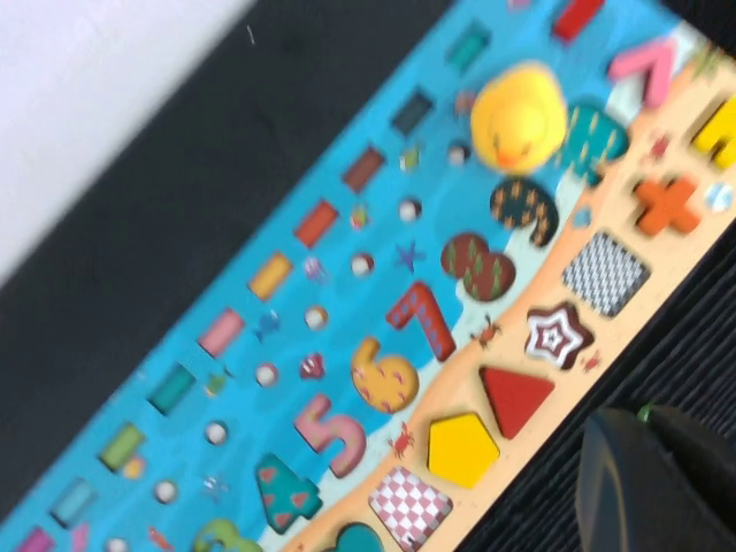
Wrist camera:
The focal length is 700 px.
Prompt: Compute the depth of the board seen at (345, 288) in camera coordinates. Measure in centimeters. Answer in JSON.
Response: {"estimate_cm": 34.8}

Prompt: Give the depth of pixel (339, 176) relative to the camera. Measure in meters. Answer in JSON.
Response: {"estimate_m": 0.358}

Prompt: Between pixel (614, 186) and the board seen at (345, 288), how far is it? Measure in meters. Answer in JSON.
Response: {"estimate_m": 0.143}

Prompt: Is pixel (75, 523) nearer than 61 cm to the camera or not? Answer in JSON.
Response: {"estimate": true}

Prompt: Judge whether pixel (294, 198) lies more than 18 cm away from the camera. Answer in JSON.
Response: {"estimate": true}

